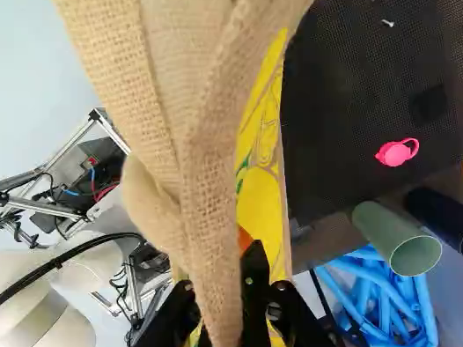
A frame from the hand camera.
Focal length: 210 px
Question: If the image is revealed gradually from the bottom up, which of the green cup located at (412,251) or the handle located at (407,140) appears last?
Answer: the handle

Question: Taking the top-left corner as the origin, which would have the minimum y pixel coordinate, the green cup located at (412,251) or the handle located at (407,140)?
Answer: the handle

